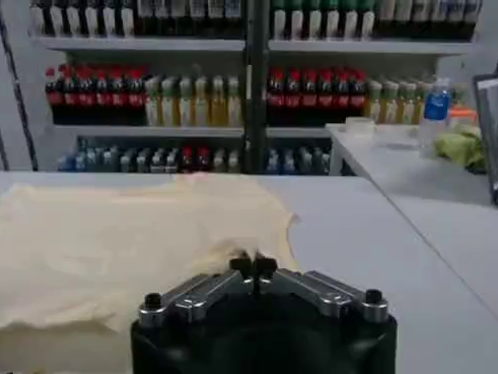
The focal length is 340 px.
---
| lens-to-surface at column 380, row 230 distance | 573 millimeters. |
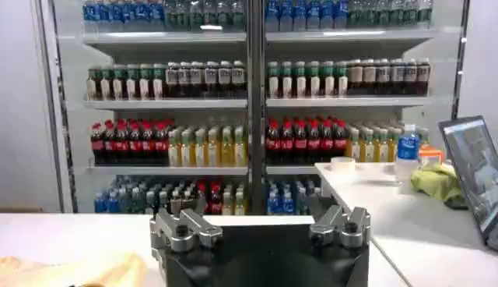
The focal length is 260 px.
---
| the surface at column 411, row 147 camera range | 835 millimeters. |
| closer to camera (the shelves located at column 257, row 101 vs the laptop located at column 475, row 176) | The laptop. |
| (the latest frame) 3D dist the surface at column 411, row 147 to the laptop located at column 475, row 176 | 277 millimeters. |
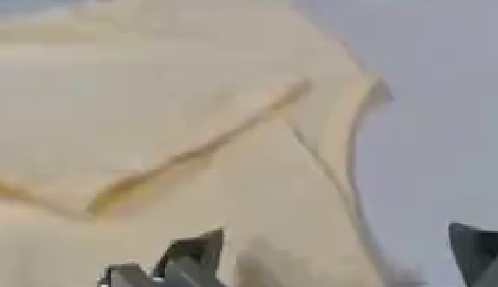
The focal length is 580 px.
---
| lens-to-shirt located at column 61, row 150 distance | 331 millimeters. |
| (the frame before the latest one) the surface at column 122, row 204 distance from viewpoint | 1437 millimeters. |
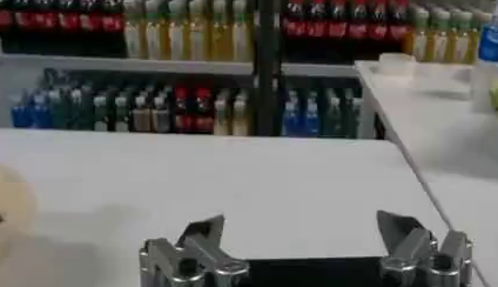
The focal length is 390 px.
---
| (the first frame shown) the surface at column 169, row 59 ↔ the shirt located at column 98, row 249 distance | 1424 millimeters. |
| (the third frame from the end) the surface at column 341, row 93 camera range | 1375 millimeters. |
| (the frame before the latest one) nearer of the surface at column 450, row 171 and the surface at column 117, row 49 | The surface at column 450, row 171. |
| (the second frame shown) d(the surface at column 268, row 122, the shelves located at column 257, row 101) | 235 millimeters. |
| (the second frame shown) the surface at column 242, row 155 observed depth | 1397 millimeters. |
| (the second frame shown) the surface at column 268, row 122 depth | 1457 millimeters. |
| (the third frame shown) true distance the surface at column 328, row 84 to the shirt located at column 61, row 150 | 166 millimeters. |
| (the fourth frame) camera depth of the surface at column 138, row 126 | 1478 millimeters. |
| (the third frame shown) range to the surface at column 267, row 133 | 330 millimeters. |
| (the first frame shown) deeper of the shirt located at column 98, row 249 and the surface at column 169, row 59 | The surface at column 169, row 59. |
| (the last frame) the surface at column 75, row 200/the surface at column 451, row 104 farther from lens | The surface at column 451, row 104. |
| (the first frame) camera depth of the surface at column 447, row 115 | 981 millimeters. |
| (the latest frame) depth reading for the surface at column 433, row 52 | 1299 millimeters. |
